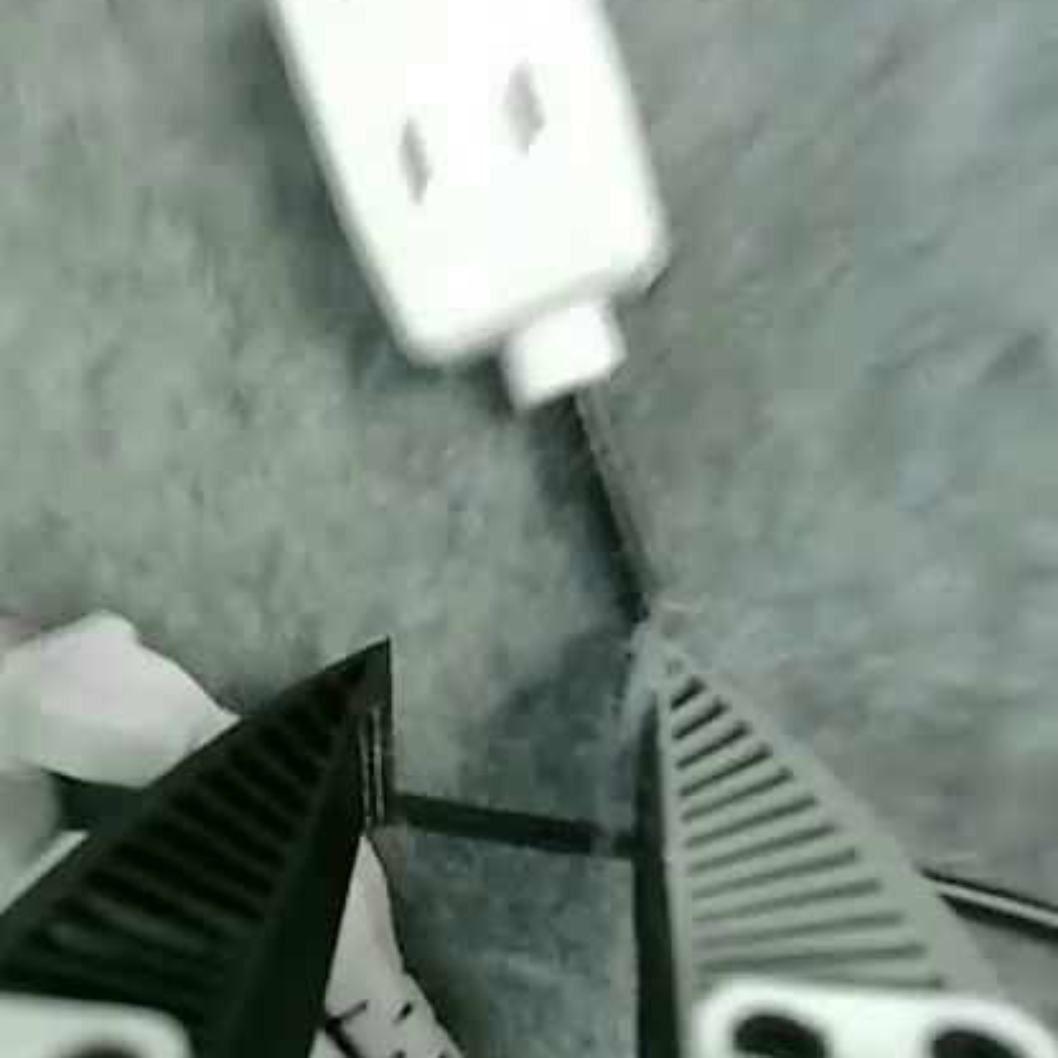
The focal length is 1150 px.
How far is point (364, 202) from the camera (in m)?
0.12
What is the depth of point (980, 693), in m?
0.12
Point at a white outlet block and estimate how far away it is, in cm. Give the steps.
Location: (453, 120)
Edge pixels: (326, 178), (626, 81)
Apparent size = √((626 - 326)² + (178 - 81)²) = 315 px
Physical size ≈ 3.2 cm
Distance from the camera = focal length · physical size / apparent size = 1150 · 3.2 / 315 = 11.7 cm
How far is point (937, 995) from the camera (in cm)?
7.7
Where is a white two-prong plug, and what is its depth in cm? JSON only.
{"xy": [54, 695], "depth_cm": 12.9}
